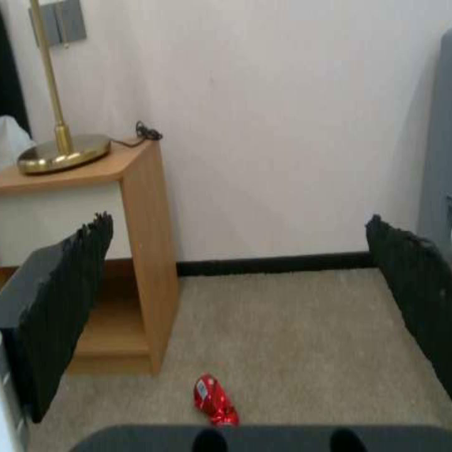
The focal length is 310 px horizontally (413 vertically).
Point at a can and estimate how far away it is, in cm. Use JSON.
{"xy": [215, 400], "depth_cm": 70.7}
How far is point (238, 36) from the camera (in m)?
0.913
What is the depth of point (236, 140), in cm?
100.5
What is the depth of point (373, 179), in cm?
99.2
